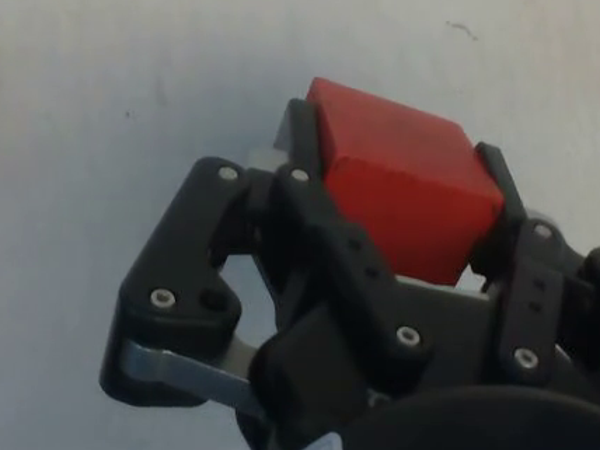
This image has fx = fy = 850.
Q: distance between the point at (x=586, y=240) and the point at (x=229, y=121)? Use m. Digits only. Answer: 0.19
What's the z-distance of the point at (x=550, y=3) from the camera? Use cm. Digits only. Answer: 37
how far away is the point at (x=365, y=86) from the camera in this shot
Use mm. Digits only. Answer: 379
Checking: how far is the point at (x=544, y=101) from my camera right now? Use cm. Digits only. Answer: 39
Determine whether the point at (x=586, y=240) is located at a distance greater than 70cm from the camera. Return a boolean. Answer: false
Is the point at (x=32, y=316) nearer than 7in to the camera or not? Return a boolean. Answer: false
